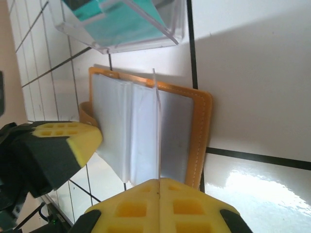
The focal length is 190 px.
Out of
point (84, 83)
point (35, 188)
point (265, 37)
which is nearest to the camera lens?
point (265, 37)

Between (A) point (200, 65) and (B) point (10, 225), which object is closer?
(A) point (200, 65)

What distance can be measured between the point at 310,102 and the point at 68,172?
194 millimetres

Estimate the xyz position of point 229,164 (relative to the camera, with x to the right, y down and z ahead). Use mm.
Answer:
(44, 27, 115)

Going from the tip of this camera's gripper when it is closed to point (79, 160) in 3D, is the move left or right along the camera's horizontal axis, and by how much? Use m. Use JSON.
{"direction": "left", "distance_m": 0.077}

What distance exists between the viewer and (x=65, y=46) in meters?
0.271

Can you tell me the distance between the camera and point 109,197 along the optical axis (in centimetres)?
24.0

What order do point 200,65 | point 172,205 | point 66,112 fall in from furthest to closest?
1. point 66,112
2. point 200,65
3. point 172,205

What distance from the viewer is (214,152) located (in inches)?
4.77

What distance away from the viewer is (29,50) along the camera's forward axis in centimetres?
43.0

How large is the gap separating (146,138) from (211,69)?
0.240 feet

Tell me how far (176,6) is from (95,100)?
0.427ft

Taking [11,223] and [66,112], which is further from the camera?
[66,112]

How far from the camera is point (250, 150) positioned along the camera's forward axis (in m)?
0.104

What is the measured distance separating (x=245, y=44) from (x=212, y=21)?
2.5 centimetres

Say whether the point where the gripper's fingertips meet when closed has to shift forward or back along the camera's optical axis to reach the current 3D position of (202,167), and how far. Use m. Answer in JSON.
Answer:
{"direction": "forward", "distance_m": 0.035}

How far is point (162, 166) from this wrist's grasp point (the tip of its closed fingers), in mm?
54

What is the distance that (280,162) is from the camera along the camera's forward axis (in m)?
0.094

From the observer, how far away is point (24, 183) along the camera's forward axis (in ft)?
0.584

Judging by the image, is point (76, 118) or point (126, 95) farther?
point (76, 118)

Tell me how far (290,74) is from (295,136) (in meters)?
0.029

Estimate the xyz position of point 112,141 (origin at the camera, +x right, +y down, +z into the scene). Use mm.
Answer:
(-44, 23, 193)

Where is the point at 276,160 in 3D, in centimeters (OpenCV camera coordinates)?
(6.1, 2.1, 9.6)

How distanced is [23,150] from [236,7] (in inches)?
7.52

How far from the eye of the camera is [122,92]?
0.166m

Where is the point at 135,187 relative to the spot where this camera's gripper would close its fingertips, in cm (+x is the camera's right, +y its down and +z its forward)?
(-1.0, -0.6, -1.3)

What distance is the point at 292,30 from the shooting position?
0.083 metres
